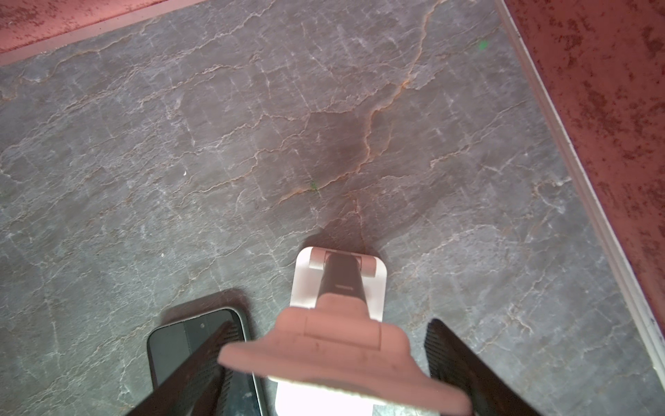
Point to the empty pale pink stand, then give the depth in centimeters.
Answer: (306, 281), 17 centimeters
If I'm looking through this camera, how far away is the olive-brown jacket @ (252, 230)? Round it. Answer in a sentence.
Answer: I don't see an olive-brown jacket.
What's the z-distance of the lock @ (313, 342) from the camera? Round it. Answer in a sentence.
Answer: I can't spot any lock.
Estimate the camera's range to point (264, 232). Round it. Answer in a sentence.
Answer: The estimated depth of point (264, 232) from the camera is 18 centimeters.
